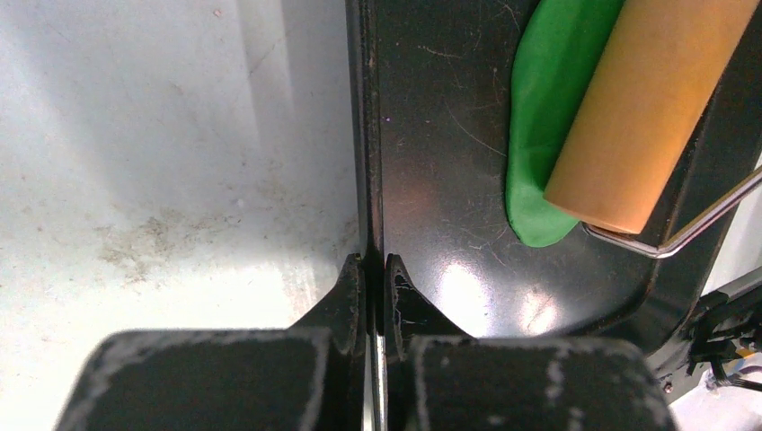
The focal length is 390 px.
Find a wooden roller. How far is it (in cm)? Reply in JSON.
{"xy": [673, 40], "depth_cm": 13.8}
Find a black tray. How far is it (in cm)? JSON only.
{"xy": [432, 48], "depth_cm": 13.1}
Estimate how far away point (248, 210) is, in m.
0.13
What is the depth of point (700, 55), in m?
0.14
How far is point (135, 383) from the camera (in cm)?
3.2
